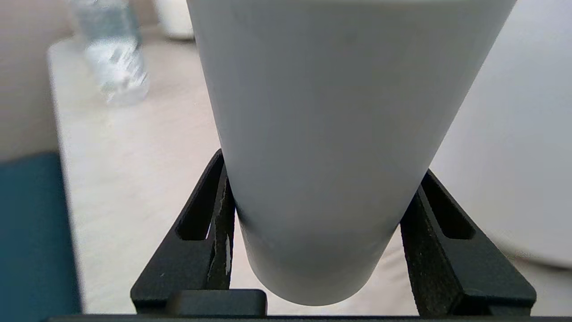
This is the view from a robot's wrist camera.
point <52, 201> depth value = 0.73 m
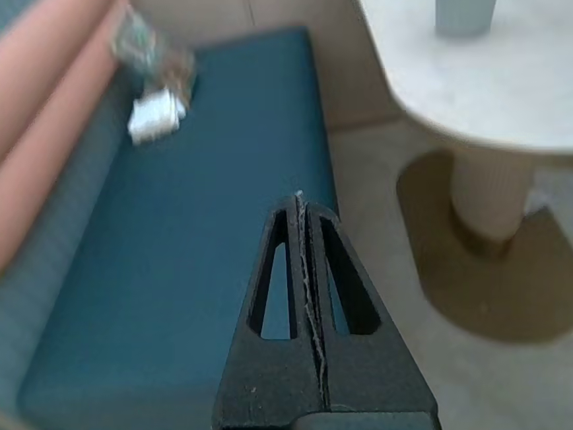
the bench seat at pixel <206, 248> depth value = 0.75 m
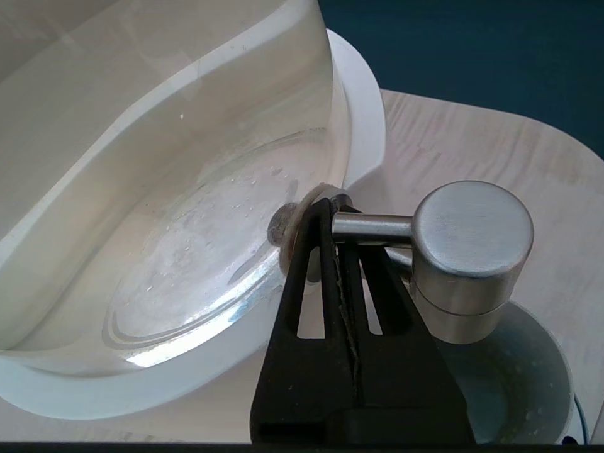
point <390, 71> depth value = 0.90 m
